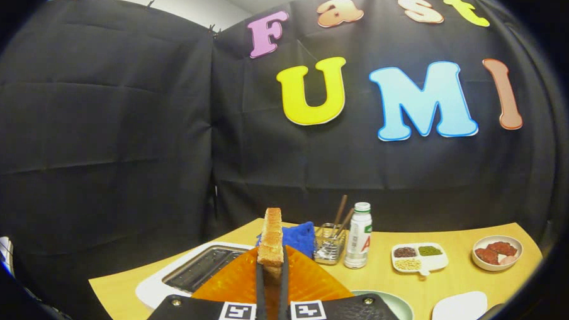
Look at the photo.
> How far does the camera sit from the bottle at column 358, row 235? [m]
0.431 m
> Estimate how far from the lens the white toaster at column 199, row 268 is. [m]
0.241 m
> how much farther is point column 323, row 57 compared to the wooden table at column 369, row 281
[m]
0.367 m
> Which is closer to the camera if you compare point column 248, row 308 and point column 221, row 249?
Point column 248, row 308
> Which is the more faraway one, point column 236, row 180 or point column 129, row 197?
Point column 236, row 180
